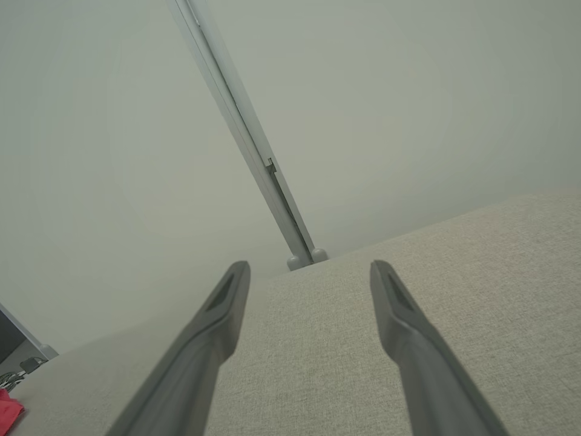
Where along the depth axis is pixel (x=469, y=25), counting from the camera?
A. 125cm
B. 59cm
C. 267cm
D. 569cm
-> B. 59cm
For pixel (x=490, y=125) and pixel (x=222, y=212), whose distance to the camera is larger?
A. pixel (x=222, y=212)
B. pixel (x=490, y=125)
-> A. pixel (x=222, y=212)
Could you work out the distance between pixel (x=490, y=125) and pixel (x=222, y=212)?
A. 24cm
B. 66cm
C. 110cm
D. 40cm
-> B. 66cm
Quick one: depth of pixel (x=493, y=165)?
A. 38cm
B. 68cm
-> B. 68cm
